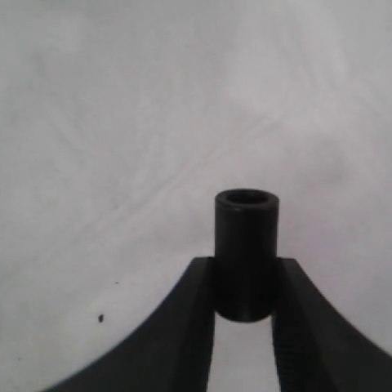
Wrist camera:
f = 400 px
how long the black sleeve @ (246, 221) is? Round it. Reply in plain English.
Physically, the black sleeve @ (246, 221) is about 4 cm in length.

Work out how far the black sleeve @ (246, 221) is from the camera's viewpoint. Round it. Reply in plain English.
The black sleeve @ (246, 221) sits 11 cm from the camera.

